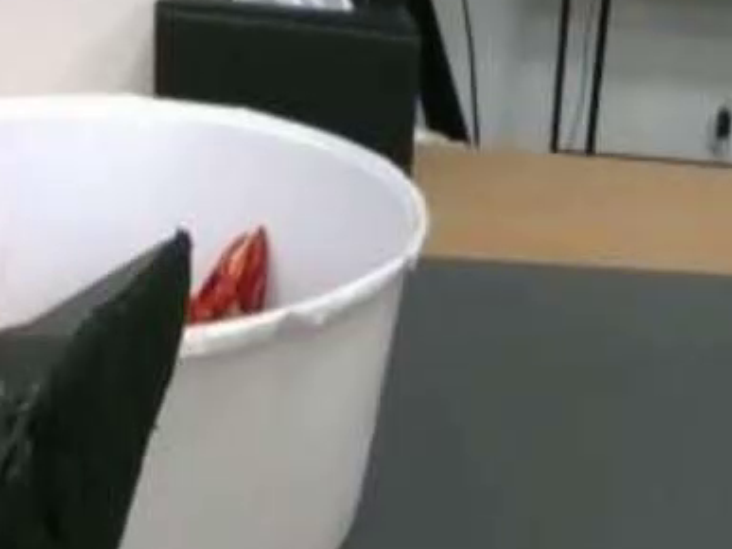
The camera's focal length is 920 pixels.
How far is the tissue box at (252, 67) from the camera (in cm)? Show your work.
Physical size ≈ 19.8 cm
Edge pixels: (156, 52), (416, 93)
Size in the image = √((416 − 156)² + (93 − 52)²) = 263 px
Depth = focal length × physical size / size in the image = 920 × 19.8 / 263 = 69.3 cm
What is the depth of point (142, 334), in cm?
11.8
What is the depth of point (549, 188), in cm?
78.8
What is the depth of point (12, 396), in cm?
9.4
